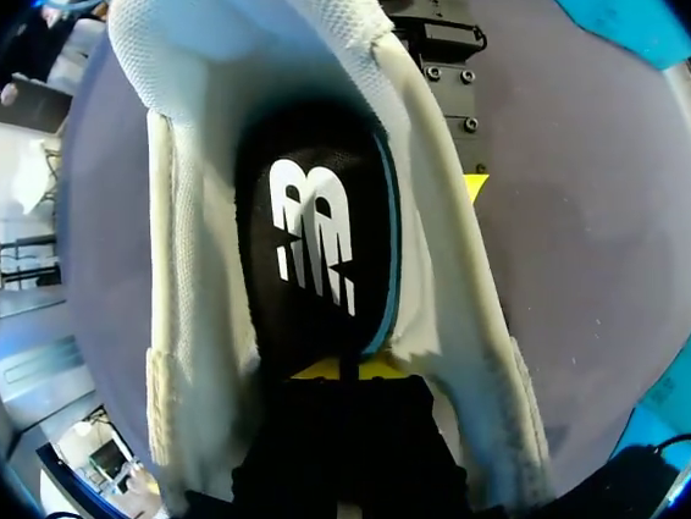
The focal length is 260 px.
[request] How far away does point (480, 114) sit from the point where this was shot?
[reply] Depth: 11.1 centimeters.
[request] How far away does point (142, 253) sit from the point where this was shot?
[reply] Depth: 14.4 centimeters.
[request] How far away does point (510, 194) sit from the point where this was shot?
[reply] Depth: 11.4 centimeters.
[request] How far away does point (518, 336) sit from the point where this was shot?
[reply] Depth: 11.9 centimeters.
